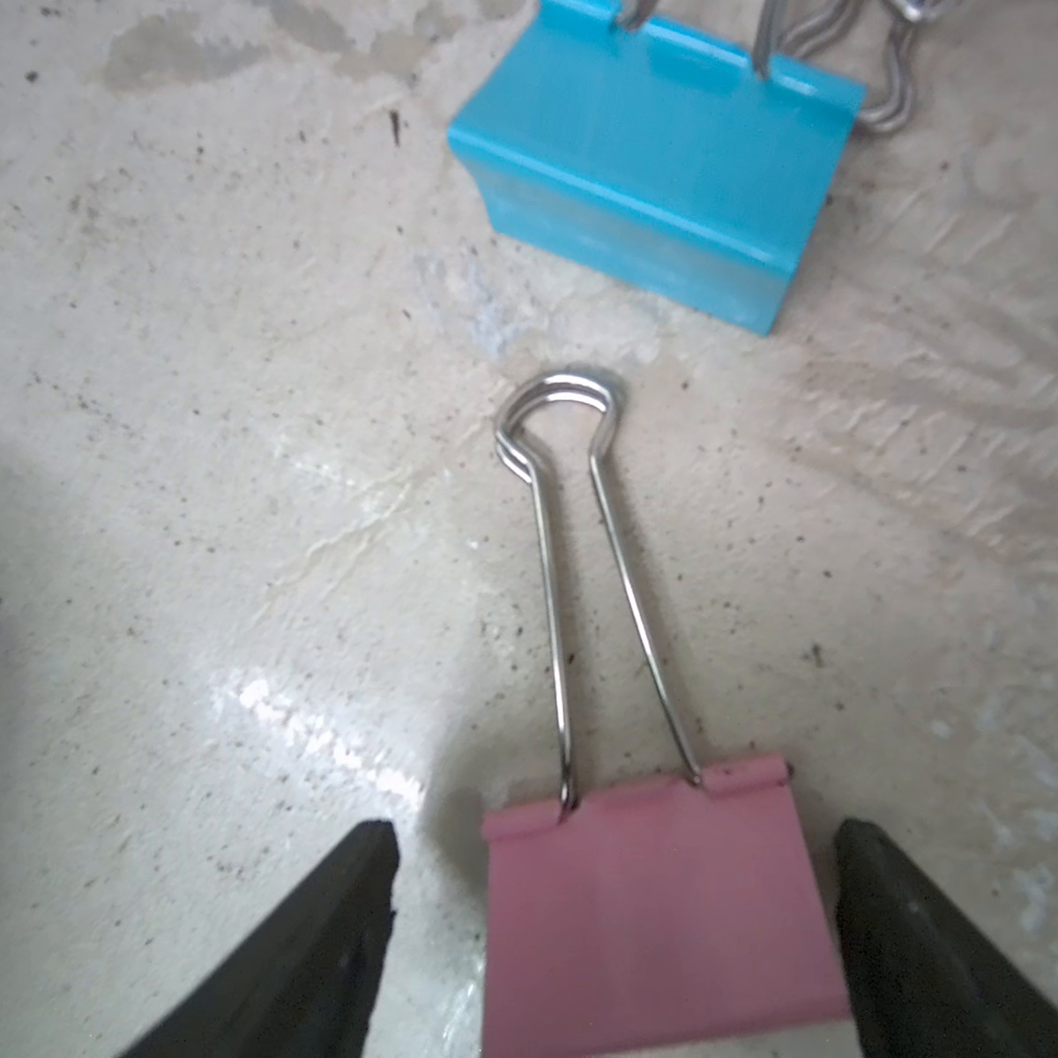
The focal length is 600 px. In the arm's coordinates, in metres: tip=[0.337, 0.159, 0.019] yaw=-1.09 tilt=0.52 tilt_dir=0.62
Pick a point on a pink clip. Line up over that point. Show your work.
Pink clip: pixel (656, 912)
Going straight down, the gripper lands at: (617, 863)
Gap right in the image ≈ 0.006 m
Gap up in the image ≈ -0.002 m
Image right, in the arm's axes = (cos(yaw), sin(yaw)) = (cos(-1.09), sin(-1.09)) = (0.462, -0.887)
Image up, in the arm's axes = (-sin(yaw), cos(yaw)) = (0.887, 0.462)
Move = gap right × image right + gap up × image up = 0.006 × (0.462, -0.887) + (-0.002) × (0.887, 0.462) = (0.001, -0.006) m
Goal = tip + move = (0.337, 0.159) + (0.001, -0.006) = (0.338, 0.153) m
Distance to move = √(0.001² + (-0.006)²) = 0.006 m
Lined up before moving (within 0.02 m)? 0.006 < 0.02, so yes
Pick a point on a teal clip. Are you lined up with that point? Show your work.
Teal clip: pixel (651, 160)
Going straight down, the gripper lands at: (617, 863)
Gap right in the image ≈ 0.005 m
Gap up in the image ≈ 0.097 m
Image right, in the arm's axes = (cos(yaw), sin(yaw)) = (cos(-1.09), sin(-1.09)) = (0.462, -0.887)
Image up, in the arm's axes = (-sin(yaw), cos(yaw)) = (0.887, 0.462)
Move = gap right × image right + gap up × image up = 0.005 × (0.462, -0.887) + 0.097 × (0.887, 0.462) = (0.088, 0.040) m
Goal = tip + move = (0.337, 0.159) + (0.088, 0.040) = (0.425, 0.199) m
Distance to move = √(0.088² + 0.040²) = 0.097 m
Lined up (within 0.02 m)? 0.097 ≥ 0.02, so no
